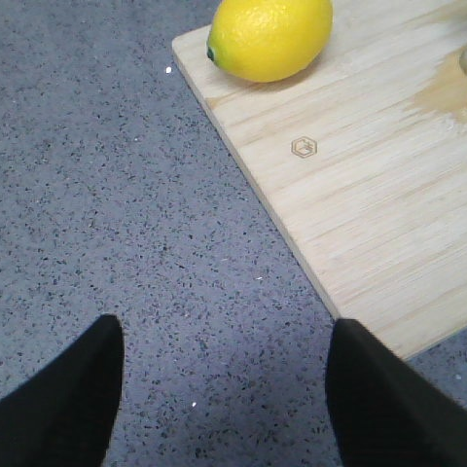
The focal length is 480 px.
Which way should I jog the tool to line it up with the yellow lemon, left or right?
right
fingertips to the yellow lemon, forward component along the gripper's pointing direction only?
213mm
